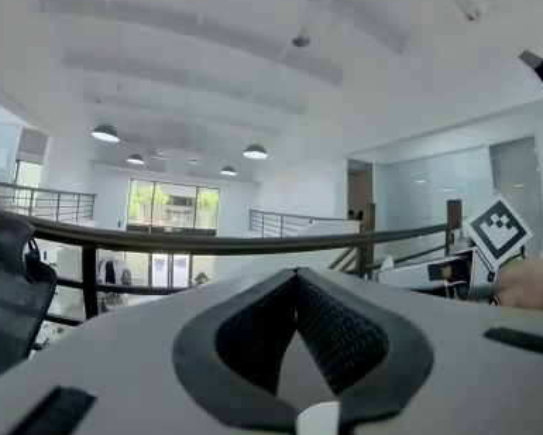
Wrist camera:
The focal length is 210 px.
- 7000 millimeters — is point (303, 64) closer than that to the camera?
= Yep.
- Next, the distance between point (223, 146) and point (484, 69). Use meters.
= 7.183
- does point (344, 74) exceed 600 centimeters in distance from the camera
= Nope.
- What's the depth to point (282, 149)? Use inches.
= 235.1
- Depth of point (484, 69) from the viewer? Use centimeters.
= 139.1
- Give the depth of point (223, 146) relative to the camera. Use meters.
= 7.079
